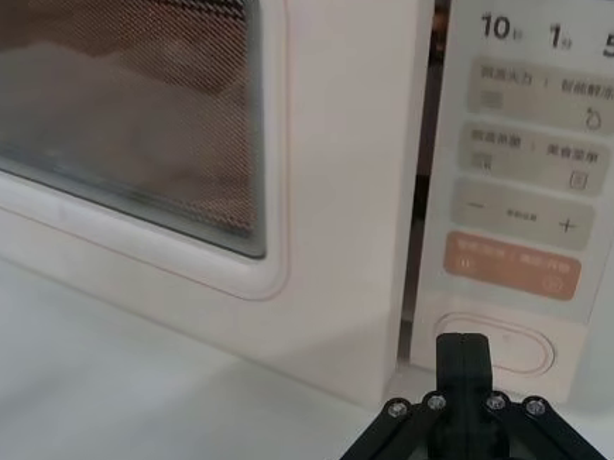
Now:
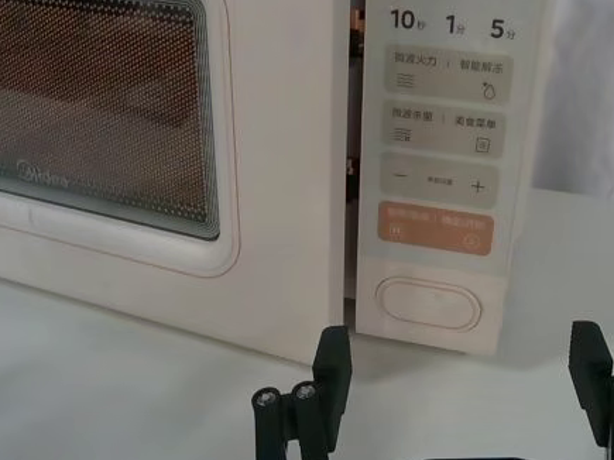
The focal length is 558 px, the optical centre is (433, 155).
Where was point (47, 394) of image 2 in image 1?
[78, 413]
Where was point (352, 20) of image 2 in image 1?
[434, 20]
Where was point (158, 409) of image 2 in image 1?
[195, 442]
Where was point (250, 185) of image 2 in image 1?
[303, 205]
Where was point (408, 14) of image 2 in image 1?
[503, 21]
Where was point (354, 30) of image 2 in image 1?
[435, 31]
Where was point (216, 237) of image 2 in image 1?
[262, 257]
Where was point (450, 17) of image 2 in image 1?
[555, 28]
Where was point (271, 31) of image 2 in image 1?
[337, 36]
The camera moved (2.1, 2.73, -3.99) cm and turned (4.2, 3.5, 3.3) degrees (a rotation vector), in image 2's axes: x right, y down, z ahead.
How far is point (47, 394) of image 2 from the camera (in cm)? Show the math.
In image 1: (78, 413)
Lens distortion: too large to triangulate
Depth ≈ 27.2 cm
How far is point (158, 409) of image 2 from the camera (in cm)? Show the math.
In image 1: (195, 442)
Lens distortion: small
Corrected for the turn = (195, 442) rotated by (-4.2, -3.5, -3.3) degrees = (162, 521)
Parallax in y = 521 - 409 = 112 px
Pixels from centre = 521 - 155 = 366 px
Depth = (focal length × move down - pixels from centre × move ahead) / parallax = (558 × 2.73 - 366 × (-3.99)) / 112 = (1523.34 - (-1460.34)) / 112 = 2983.68 / 112 = 26.6 cm
